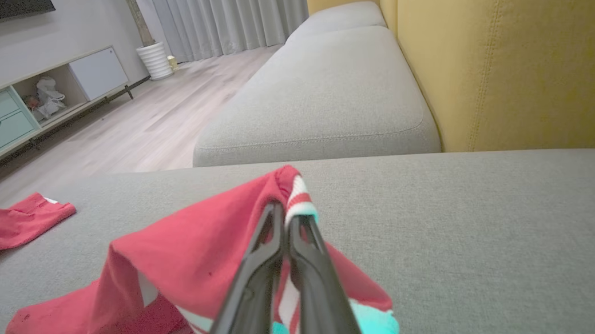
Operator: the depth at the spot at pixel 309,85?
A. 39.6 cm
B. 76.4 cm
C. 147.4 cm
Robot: B
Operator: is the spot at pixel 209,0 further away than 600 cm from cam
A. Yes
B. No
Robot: B
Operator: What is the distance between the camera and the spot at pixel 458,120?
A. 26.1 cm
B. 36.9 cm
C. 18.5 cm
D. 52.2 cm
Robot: D
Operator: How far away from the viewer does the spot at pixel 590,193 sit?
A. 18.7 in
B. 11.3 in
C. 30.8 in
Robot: B
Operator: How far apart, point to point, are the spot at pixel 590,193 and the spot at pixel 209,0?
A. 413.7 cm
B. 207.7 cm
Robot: A
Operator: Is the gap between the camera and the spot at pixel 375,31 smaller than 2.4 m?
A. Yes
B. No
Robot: A
